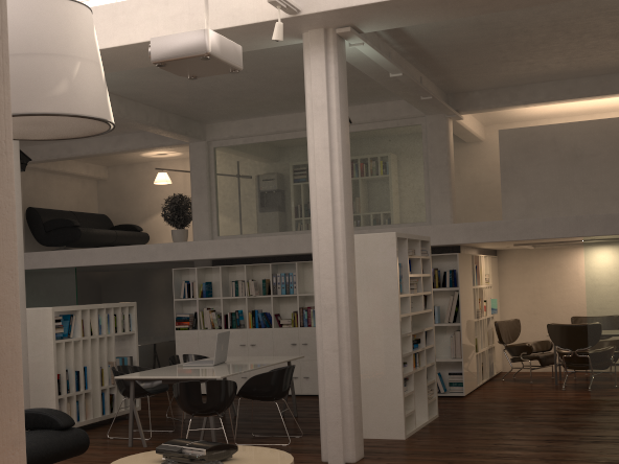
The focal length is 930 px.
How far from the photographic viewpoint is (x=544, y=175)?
16.7 m

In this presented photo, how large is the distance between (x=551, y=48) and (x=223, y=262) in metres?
7.50

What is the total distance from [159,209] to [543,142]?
1020cm

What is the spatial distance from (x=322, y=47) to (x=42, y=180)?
12.6m

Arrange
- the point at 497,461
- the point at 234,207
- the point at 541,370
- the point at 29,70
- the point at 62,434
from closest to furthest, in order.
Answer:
1. the point at 29,70
2. the point at 62,434
3. the point at 497,461
4. the point at 234,207
5. the point at 541,370

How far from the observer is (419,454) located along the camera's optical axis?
11.0 metres

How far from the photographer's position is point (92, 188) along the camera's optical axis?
23605 millimetres

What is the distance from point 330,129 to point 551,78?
21.6ft

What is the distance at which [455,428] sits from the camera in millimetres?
12760

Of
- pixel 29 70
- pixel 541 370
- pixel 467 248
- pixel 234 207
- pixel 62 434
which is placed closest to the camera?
pixel 29 70

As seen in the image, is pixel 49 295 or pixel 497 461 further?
pixel 49 295

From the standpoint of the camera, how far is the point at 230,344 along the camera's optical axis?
1754 centimetres

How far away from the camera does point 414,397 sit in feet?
41.5

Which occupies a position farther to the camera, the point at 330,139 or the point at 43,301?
the point at 43,301

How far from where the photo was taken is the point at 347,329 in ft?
34.9

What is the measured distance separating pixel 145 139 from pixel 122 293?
19.4ft

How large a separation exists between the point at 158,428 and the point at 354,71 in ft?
20.5

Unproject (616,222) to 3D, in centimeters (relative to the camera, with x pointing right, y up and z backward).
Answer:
(479, 14, -1491)

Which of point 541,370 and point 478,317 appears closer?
point 478,317

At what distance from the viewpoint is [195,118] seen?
1772 centimetres

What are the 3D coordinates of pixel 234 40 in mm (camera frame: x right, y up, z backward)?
(-891, 2267, -11071)

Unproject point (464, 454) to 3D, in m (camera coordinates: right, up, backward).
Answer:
(1.82, -2.61, -10.91)

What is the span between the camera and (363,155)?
17.5 meters
